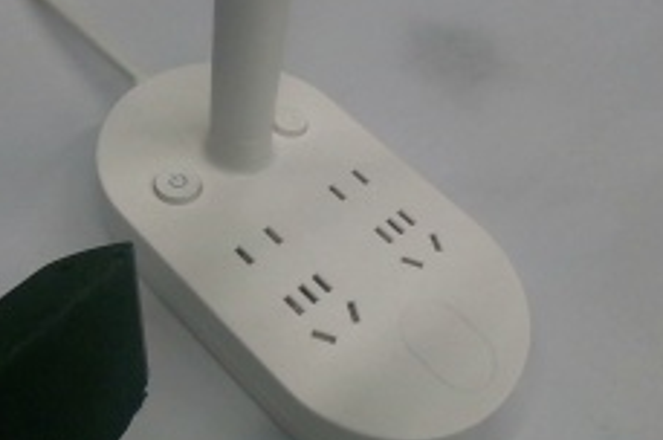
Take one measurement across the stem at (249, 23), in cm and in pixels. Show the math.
Real size ≈ 2.1 cm
Endpoints: (215, 22), (287, 25)
Size in the image = sqrt((287 - 215)^2 + (25 - 22)^2) = 72 px
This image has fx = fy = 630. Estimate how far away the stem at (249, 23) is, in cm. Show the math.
Distance from the camera = focal length * real size / size in the image = 630 * 2.1 / 72 = 18.4 cm
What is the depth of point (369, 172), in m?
0.242
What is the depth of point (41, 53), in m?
0.279
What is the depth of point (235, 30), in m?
0.180
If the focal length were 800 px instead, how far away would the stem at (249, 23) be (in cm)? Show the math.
Distance from the camera = focal length * real size / size in the image = 800 * 2.1 / 72 = 23.3 cm
